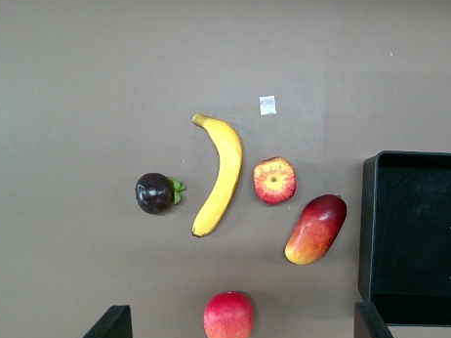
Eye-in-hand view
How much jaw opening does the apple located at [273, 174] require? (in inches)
2.4 inches
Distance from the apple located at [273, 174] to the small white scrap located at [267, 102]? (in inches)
5.0 inches
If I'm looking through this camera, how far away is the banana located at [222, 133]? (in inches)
22.9 inches
